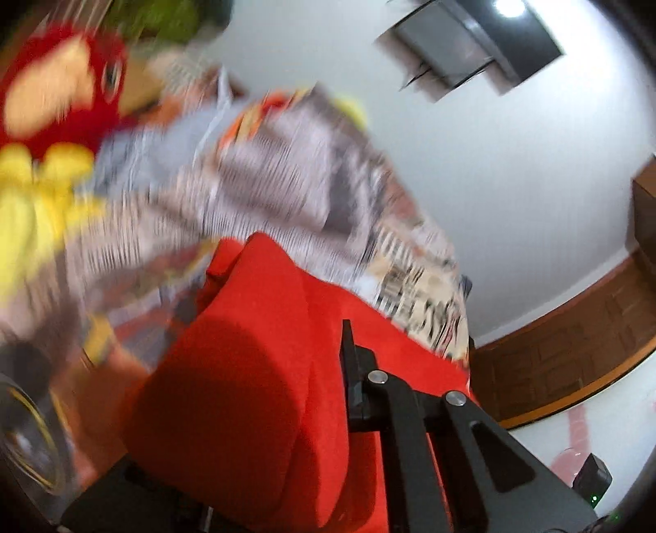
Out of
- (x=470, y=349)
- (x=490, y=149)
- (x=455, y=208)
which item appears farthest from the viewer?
(x=470, y=349)

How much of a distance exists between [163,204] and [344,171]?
0.27m

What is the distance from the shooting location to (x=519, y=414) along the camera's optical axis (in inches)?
44.93

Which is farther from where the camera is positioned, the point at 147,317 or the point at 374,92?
the point at 374,92

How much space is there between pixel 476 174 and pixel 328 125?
106.6 centimetres

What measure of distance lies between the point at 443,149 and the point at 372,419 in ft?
4.17

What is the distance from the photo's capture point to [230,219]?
30.3 centimetres

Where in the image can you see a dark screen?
(522, 44)

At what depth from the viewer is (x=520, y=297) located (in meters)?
1.52

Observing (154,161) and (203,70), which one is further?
(203,70)

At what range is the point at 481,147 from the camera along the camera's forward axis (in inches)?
38.40

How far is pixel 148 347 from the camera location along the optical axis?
0.561 feet

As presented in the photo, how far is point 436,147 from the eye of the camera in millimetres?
1041

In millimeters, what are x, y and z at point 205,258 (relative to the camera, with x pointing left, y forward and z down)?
(139, 262, -7)

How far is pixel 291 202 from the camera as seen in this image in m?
0.31

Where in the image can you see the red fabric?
[246, 390]

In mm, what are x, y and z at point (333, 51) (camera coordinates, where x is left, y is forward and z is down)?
(-24, 823, -953)

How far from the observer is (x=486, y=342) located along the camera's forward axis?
184.6 centimetres

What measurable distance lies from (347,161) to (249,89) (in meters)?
1.02
